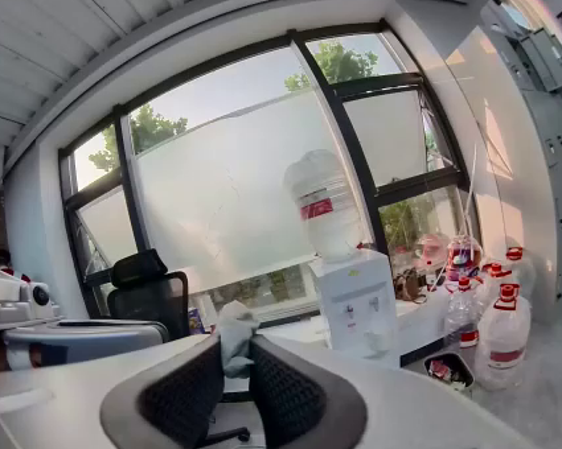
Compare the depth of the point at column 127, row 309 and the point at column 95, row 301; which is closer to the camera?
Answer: the point at column 127, row 309
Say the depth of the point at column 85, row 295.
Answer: 124 cm
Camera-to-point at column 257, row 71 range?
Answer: 141 cm
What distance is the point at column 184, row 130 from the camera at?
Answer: 139 cm
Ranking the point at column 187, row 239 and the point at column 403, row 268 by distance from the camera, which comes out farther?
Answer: the point at column 403, row 268
